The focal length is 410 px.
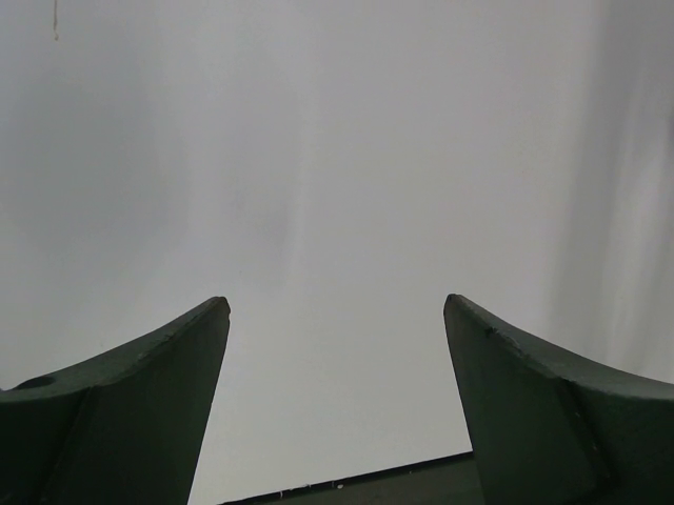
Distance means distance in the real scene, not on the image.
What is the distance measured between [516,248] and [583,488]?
36.7cm

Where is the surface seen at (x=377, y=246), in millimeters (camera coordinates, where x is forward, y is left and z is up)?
(335, -30, 8)

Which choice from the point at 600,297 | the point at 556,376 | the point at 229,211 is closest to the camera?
the point at 556,376

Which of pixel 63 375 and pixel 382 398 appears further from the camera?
pixel 382 398

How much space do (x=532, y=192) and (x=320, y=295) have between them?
0.802 ft

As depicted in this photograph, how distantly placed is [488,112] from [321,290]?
22.1 centimetres

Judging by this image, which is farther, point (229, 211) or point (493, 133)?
point (493, 133)

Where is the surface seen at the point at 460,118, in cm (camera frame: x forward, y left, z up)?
(35.6, -10.4, 12.0)

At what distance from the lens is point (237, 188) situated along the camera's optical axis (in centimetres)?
27.9

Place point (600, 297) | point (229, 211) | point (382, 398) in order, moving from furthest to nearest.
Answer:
1. point (600, 297)
2. point (382, 398)
3. point (229, 211)

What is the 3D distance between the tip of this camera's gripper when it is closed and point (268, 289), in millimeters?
157

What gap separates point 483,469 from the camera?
11.1 centimetres

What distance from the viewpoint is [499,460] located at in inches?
3.90

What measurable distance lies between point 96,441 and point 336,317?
0.259 metres

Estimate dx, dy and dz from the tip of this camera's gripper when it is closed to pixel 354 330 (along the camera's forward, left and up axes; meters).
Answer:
(0.186, -0.013, -0.043)

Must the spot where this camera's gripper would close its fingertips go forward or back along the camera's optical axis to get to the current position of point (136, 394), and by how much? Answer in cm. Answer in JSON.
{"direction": "back", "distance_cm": 6.6}

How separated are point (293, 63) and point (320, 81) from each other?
0.023m

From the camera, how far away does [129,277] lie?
256 mm

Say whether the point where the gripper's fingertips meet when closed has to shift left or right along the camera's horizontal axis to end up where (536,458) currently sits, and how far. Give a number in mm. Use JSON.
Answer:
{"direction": "right", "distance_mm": 40}

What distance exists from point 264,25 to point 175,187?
0.406 feet

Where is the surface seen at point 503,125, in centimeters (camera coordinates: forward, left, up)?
(38.0, -15.2, 12.1)

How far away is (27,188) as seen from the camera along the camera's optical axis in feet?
0.745

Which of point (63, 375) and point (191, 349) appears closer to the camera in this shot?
point (63, 375)

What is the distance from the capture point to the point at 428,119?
34.1 cm

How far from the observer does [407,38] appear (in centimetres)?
32.2

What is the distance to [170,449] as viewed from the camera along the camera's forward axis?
99mm

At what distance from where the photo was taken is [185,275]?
0.889 feet
